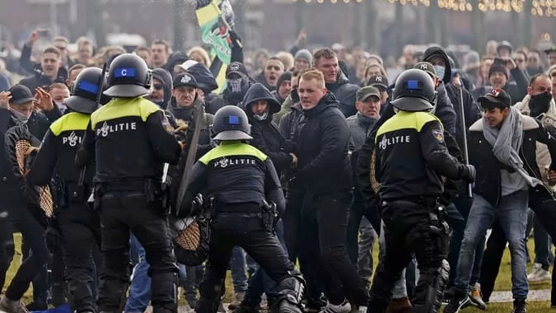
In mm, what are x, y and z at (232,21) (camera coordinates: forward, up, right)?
(16918, 1611, -538)

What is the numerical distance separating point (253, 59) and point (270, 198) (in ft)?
61.7

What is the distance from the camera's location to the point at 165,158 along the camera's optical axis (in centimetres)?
967

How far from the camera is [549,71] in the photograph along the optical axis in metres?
15.0

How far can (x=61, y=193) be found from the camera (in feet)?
33.8

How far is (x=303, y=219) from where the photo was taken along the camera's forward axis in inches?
487

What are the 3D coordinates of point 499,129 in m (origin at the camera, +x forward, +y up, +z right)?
(12.16, 0.23, 1.89)

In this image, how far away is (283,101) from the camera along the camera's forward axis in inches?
574

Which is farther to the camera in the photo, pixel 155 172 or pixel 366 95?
pixel 366 95

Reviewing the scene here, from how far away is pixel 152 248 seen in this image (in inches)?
386

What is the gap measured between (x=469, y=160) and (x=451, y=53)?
24.0ft

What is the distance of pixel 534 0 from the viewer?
51.1 meters

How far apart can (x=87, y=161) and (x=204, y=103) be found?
3.91m

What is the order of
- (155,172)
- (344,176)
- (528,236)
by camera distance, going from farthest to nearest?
(528,236) > (344,176) > (155,172)

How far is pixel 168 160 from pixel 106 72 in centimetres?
120

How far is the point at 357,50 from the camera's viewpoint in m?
28.8

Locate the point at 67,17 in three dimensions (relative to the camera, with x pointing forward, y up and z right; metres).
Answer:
(76.34, 7.44, -11.26)

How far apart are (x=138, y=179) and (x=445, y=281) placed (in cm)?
242

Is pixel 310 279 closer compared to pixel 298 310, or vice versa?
pixel 298 310

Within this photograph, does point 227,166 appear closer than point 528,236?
Yes

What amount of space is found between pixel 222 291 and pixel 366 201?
1600mm

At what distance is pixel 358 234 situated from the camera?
42.7 ft

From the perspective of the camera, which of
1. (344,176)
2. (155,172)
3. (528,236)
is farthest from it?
(528,236)
